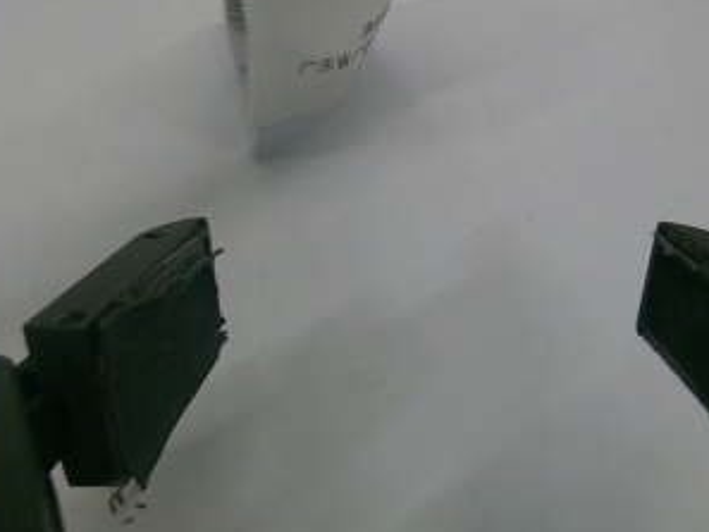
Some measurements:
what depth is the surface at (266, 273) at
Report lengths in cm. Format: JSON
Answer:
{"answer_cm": 14.4}
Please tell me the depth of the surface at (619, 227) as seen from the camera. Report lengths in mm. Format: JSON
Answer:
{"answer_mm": 164}
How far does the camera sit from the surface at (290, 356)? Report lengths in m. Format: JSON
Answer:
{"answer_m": 0.134}
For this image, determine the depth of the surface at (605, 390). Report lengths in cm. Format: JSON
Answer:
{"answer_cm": 13.7}
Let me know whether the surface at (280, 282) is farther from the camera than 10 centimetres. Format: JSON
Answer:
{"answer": true}
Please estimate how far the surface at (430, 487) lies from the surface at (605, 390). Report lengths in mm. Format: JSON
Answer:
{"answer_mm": 56}
